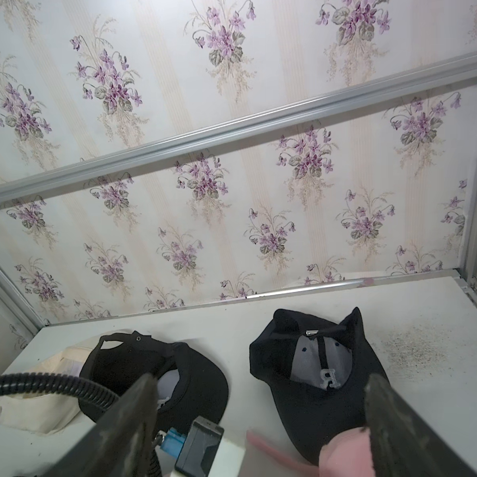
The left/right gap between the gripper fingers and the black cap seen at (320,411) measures 97mm right.
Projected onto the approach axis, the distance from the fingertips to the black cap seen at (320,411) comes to 192mm.
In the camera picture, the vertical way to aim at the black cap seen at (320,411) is down.
